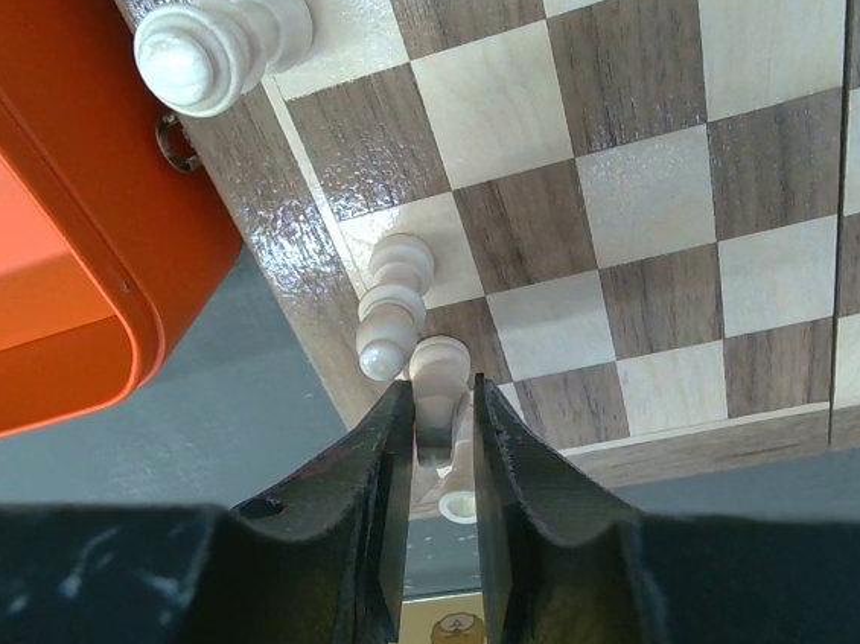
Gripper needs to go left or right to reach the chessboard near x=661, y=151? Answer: right
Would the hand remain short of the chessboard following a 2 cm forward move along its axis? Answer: yes
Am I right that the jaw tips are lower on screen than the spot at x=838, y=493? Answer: no
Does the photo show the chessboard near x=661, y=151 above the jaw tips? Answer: yes
